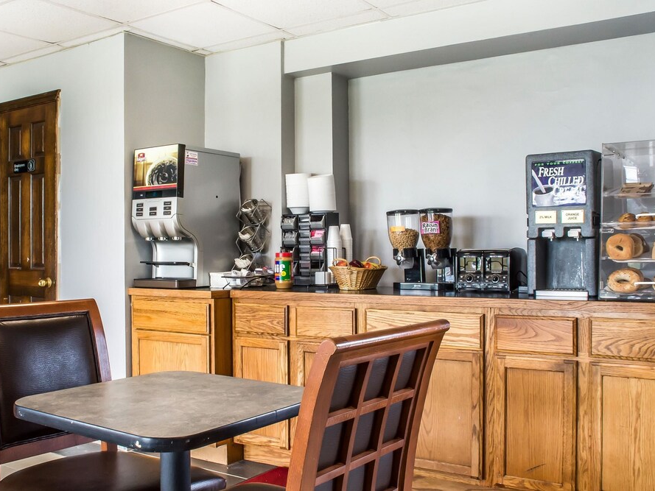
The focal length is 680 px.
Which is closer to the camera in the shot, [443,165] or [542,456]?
[542,456]

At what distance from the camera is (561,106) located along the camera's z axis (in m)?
3.81

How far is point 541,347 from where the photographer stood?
3.08m

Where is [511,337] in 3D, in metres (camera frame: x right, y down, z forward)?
(0.86, 0.43, 3.15)

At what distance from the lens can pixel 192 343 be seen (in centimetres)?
397

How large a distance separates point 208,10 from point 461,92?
1.58m

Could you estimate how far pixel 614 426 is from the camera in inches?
115

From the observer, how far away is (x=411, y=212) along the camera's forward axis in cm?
392

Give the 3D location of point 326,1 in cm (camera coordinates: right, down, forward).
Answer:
(0, -135, 373)

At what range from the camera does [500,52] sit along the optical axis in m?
3.95

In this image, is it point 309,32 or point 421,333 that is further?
point 309,32

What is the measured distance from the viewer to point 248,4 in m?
3.80

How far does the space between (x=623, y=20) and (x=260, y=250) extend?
255 cm

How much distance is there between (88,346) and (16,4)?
2.30m

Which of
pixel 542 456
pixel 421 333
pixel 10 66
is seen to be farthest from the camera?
pixel 10 66

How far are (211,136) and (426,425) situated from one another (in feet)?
8.56

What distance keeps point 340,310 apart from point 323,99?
5.21 ft

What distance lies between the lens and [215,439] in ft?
5.21

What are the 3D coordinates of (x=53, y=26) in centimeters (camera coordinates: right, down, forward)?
(-168, -135, 417)

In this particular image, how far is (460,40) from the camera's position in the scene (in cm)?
379

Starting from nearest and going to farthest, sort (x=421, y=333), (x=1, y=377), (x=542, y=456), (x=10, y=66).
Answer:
(x=421, y=333) < (x=1, y=377) < (x=542, y=456) < (x=10, y=66)

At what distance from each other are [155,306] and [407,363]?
9.38 ft

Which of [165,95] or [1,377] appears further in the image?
[165,95]
